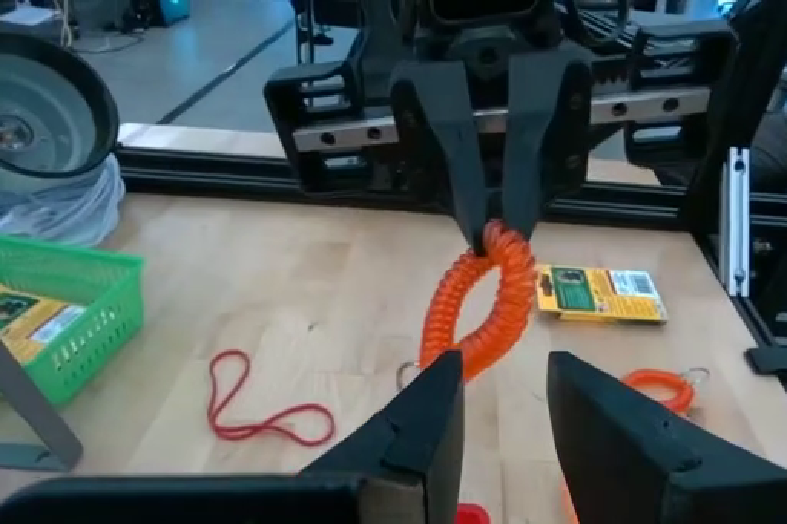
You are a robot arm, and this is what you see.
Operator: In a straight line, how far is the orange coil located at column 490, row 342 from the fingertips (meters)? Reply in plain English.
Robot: The straight-line distance between the gripper tips and the orange coil located at column 490, row 342 is 0.023 m.
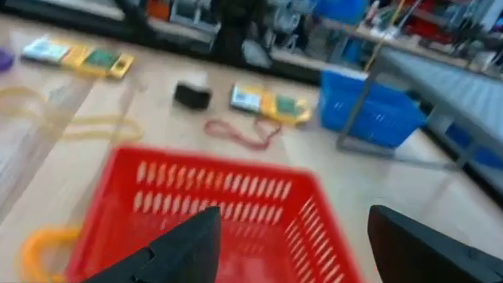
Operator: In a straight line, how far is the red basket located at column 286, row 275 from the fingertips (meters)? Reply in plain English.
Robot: The straight-line distance between the gripper tips and the red basket located at column 286, row 275 is 0.149 m.
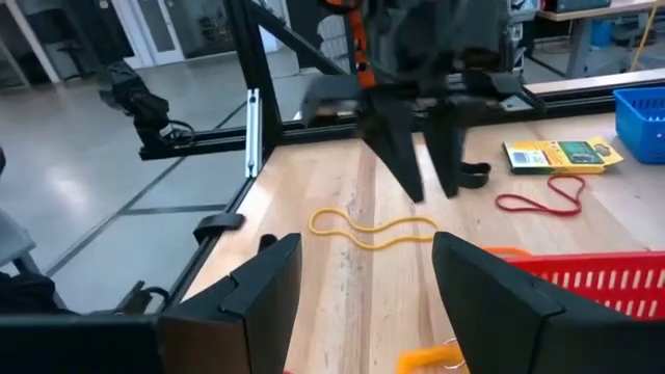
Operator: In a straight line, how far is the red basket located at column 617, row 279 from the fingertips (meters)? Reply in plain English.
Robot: The straight-line distance between the gripper tips and the red basket located at column 617, row 279 is 0.216 m.
